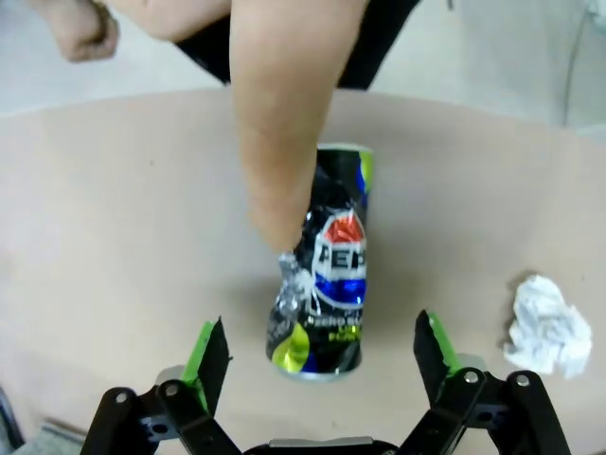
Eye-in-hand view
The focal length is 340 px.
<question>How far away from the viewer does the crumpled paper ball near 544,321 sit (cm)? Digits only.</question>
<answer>16.0</answer>
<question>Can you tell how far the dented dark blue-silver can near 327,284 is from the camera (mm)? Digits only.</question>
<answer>153</answer>
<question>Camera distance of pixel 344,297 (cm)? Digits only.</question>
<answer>15.3</answer>
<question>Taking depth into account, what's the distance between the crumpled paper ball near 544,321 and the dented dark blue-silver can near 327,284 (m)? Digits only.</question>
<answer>0.131</answer>
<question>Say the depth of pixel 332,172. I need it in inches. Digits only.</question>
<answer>5.7</answer>
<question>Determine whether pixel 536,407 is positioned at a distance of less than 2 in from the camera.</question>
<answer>no</answer>
